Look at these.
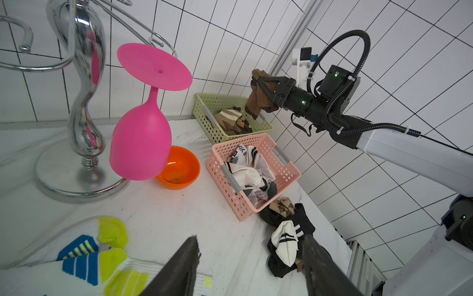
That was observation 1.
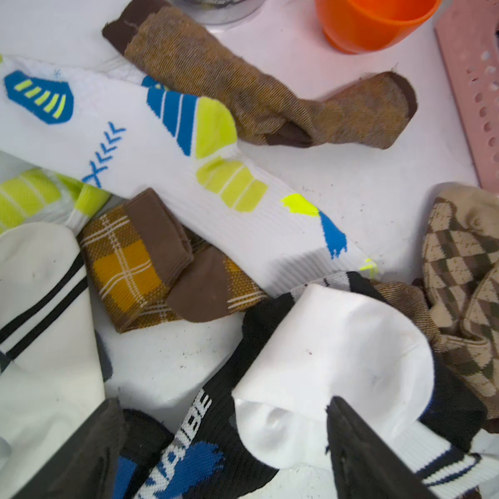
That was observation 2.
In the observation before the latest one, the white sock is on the left.
